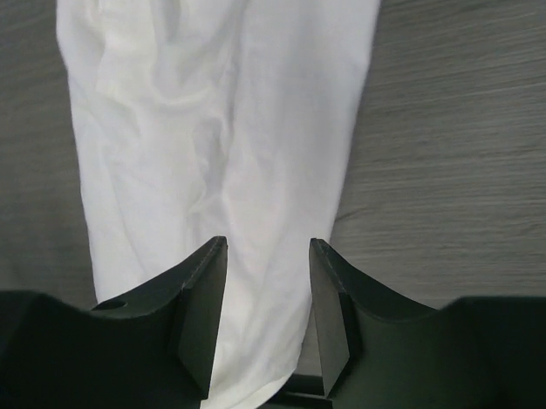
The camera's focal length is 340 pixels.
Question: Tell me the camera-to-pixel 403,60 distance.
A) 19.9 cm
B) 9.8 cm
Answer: A

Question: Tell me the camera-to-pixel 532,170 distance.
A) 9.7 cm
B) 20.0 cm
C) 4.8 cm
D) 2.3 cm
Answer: B

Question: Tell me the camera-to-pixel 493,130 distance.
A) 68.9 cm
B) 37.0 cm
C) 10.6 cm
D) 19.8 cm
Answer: D

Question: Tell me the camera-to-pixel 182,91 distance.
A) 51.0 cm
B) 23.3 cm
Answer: B

